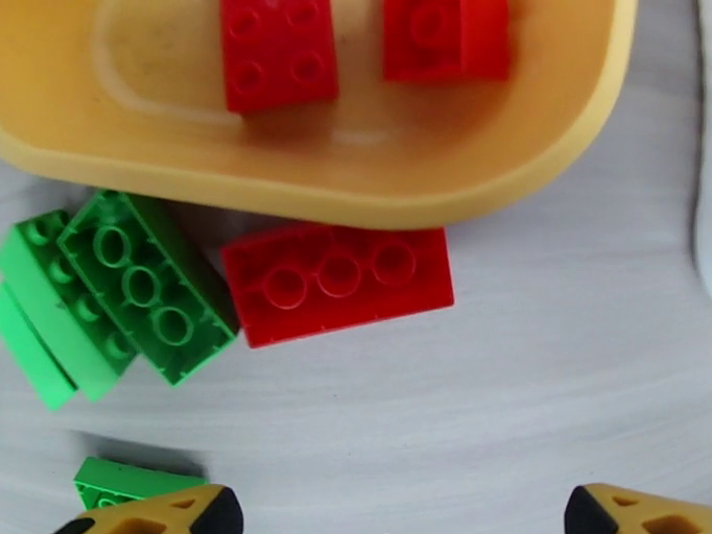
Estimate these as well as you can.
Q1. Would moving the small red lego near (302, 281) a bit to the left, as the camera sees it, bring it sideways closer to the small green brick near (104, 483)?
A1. yes

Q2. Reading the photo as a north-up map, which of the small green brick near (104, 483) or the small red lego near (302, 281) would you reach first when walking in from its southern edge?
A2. the small green brick

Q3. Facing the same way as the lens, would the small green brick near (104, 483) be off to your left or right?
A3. left

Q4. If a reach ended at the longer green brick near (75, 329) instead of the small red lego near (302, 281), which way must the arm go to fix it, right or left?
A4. right

